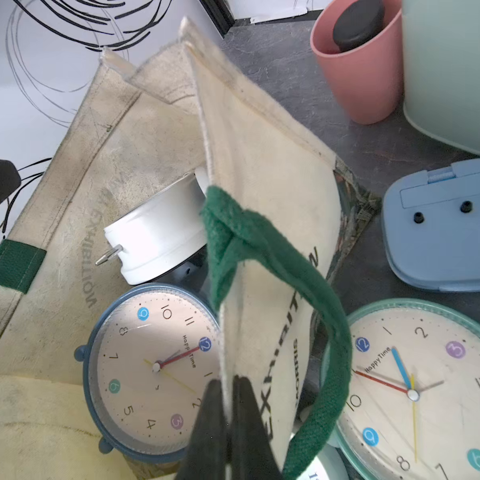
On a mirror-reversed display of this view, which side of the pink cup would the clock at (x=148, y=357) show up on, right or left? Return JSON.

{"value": "right"}

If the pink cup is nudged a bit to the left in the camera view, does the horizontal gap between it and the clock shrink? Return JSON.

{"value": "yes"}

